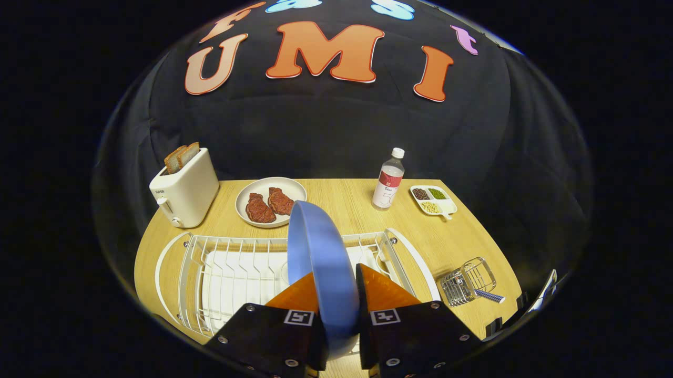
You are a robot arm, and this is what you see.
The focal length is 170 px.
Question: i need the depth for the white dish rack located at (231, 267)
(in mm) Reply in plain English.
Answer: Seen from the camera, the white dish rack located at (231, 267) lies at a depth of 266 mm.

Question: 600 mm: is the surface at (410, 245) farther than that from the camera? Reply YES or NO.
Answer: NO

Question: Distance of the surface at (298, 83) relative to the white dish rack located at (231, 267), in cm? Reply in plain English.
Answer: The vector from the white dish rack located at (231, 267) to the surface at (298, 83) has a length of 59.9 cm.

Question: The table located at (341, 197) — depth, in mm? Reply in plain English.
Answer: From the viewpoint of this photo, the table located at (341, 197) is 515 mm away.

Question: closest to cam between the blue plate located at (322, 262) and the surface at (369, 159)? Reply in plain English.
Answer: Comparing the blue plate located at (322, 262) and the surface at (369, 159), the smaller distance from the camera belongs to the blue plate located at (322, 262).

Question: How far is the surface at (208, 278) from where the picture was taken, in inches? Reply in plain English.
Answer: Looking through the camera, the surface at (208, 278) is about 8.9 in away.

